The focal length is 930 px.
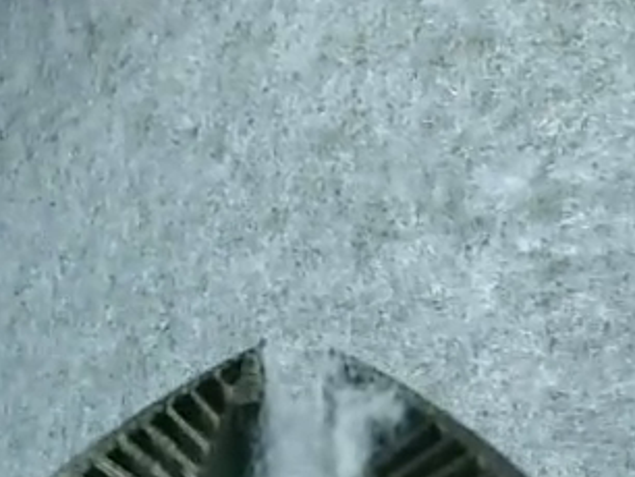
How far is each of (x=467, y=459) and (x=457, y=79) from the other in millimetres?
141

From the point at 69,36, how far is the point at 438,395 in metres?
0.191

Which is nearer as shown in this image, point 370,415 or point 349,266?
point 370,415

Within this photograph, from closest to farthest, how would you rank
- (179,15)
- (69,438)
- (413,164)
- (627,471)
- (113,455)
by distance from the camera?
1. (113,455)
2. (627,471)
3. (413,164)
4. (179,15)
5. (69,438)

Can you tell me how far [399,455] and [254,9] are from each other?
0.192 m

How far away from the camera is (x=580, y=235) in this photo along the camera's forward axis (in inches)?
8.34

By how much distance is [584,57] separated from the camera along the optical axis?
8.31 inches

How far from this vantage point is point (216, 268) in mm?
287

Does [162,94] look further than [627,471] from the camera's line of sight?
Yes

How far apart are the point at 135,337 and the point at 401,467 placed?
0.214 meters

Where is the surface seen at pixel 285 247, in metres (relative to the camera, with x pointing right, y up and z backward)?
(-0.009, -0.003, -0.269)

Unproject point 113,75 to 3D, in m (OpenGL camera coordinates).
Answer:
(-0.070, 0.056, -0.318)

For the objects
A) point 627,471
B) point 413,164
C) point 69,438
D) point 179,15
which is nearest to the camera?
point 627,471

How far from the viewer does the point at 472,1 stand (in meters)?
0.229

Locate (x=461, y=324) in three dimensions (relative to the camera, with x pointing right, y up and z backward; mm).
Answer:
(35, -21, -232)

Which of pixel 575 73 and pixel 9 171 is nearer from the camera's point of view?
pixel 575 73

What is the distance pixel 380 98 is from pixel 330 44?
0.024m

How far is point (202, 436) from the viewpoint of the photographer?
117mm

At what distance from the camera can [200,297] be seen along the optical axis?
0.291 meters

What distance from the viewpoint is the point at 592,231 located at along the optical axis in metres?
0.210

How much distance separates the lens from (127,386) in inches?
12.35

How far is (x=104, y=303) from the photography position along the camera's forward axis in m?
0.322
